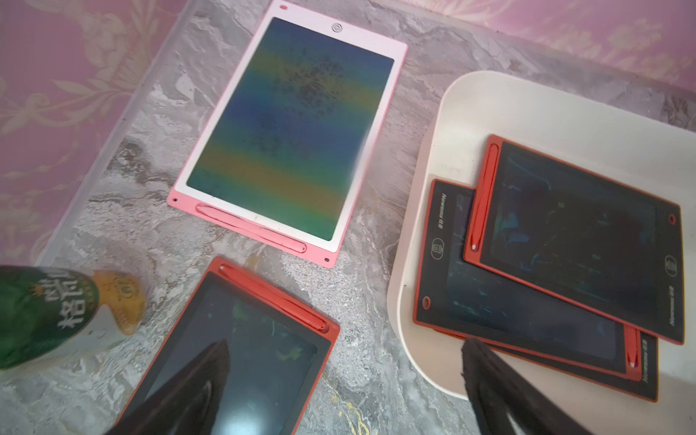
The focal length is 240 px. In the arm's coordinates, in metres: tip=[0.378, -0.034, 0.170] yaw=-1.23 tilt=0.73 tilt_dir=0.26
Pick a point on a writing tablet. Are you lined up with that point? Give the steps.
Writing tablet: at (281, 339)
Going straight down, the gripper lands at: (333, 310)
Offset right in the image ≈ -0.050 m
Offset up in the image ≈ -0.024 m
Image right, in the arm's axes = (cos(yaw), sin(yaw)) = (cos(-1.23), sin(-1.23)) = (0.334, -0.942)
Image up, in the arm's axes = (-sin(yaw), cos(yaw)) = (0.942, 0.334)
Move = offset right * image right + offset up * image up = -0.050 * (0.334, -0.942) + (-0.024) * (0.942, 0.334) = (-0.039, 0.039) m
Goal = tip + move = (0.378, -0.034) + (-0.039, 0.039) = (0.339, 0.005) m
Length of the move = sqrt((-0.039)^2 + 0.039^2) = 0.055 m
Lined up (within 0.02 m)? 0.055 >= 0.02, so no
